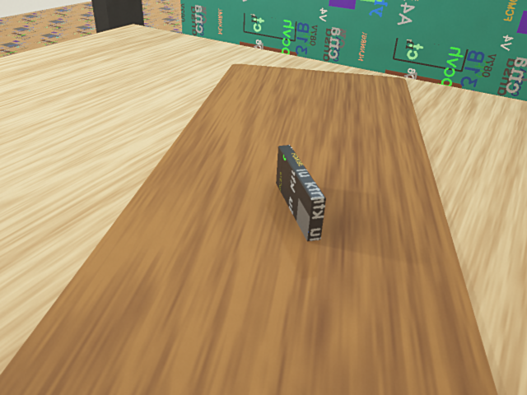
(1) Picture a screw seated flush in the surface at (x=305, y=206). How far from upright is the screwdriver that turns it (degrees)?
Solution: 90 deg
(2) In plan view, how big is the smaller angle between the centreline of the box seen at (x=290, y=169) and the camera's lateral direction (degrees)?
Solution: 75 deg
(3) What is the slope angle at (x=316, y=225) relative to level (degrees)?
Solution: 90 deg
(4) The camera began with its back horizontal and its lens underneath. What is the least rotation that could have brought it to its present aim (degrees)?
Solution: 57 deg
